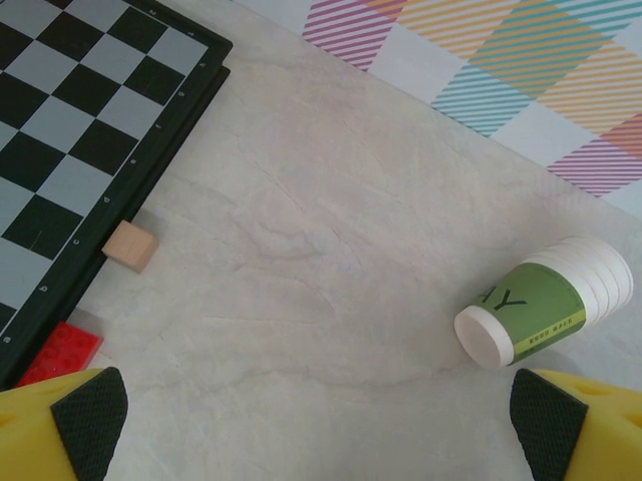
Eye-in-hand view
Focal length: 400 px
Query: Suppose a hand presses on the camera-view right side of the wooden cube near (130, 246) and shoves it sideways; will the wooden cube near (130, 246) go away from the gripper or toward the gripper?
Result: Away from the gripper
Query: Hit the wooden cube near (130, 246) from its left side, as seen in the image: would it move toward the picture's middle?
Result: Yes
